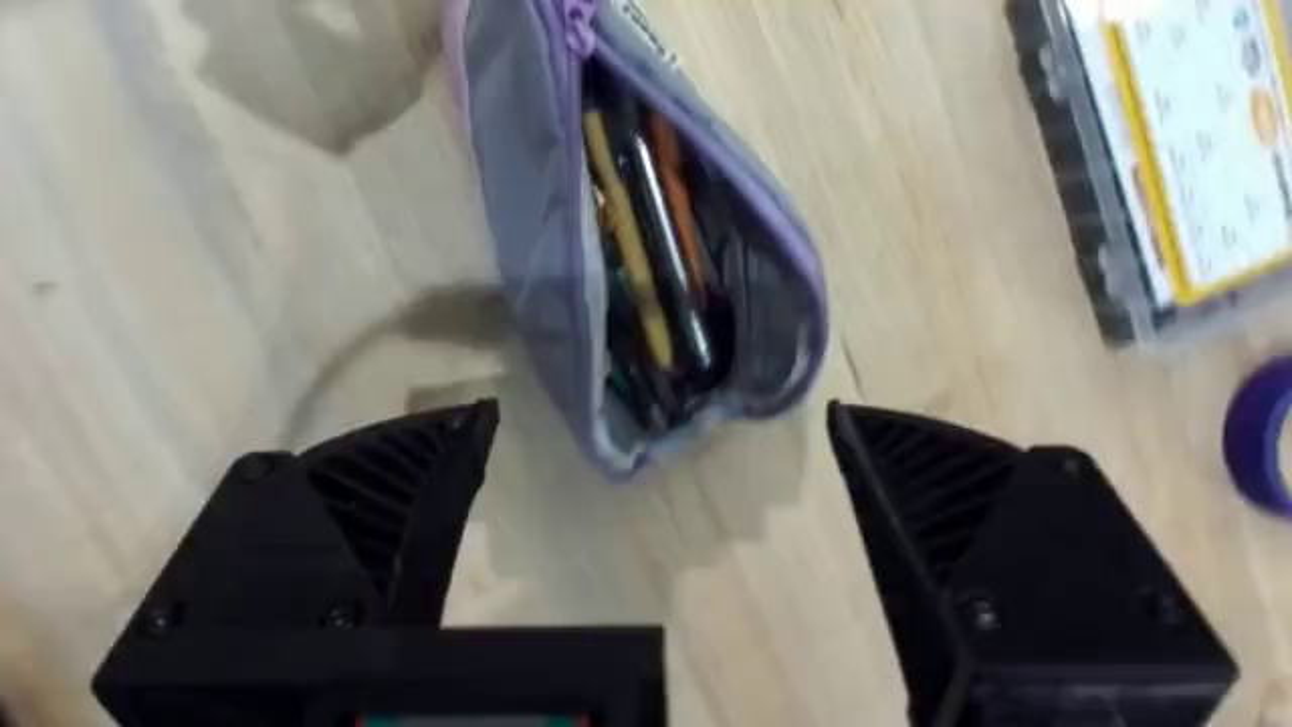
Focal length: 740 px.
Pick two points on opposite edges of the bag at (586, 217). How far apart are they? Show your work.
Physical size ≈ 10.2 cm
Edges: (497, 254), (750, 152)
Size in the image = √((750 - 497)² + (254 - 152)²) = 273 px
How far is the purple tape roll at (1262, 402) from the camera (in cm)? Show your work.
Physical size ≈ 7.4 cm
Edges: (1257, 372), (1257, 503)
Size in the image = 503 - 372 = 131 px
Depth = focal length · physical size / size in the image = 740 · 7.4 / 131 = 41.8 cm
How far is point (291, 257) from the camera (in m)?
0.317
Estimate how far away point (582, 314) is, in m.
0.256
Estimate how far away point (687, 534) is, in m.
0.363
